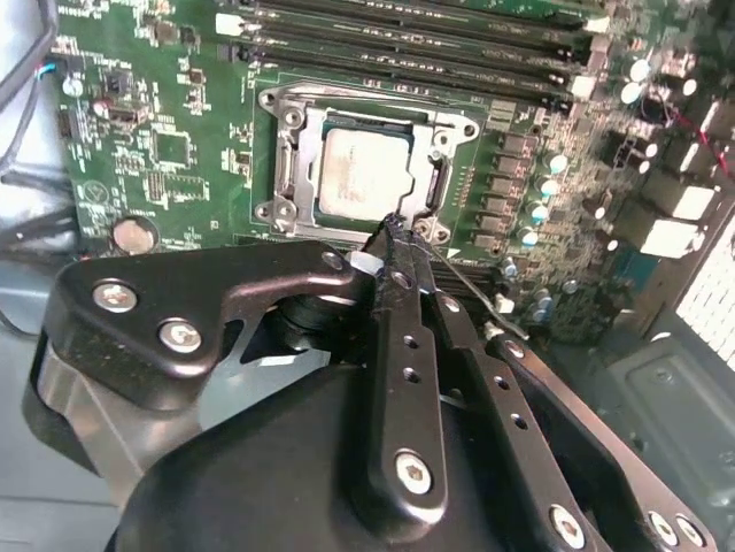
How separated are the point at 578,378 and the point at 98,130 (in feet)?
0.911

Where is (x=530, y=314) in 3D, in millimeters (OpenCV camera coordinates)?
(98, 24, 271)

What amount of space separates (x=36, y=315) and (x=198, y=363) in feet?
0.743

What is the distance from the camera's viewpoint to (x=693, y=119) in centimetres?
20.5

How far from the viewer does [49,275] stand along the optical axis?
262 mm

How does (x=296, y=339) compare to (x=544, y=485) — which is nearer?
(x=544, y=485)

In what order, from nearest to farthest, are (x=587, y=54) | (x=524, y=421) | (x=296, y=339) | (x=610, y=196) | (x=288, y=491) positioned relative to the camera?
(x=288, y=491) → (x=524, y=421) → (x=296, y=339) → (x=587, y=54) → (x=610, y=196)

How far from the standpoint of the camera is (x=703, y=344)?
20.7 centimetres

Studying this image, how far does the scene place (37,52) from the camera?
0.571 ft

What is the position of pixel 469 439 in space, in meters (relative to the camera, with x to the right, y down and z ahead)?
(0.019, 0.030, 0.083)

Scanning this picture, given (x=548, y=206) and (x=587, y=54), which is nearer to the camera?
(x=587, y=54)

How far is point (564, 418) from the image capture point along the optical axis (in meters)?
0.098

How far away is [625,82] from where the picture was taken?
0.659 ft

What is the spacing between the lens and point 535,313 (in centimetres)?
26.2

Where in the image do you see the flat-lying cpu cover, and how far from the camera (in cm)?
(301, 160), 21.4 cm

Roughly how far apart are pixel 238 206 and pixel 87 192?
7.6 centimetres

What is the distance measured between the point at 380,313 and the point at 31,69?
0.572ft

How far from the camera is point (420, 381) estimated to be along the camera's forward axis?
8.1cm
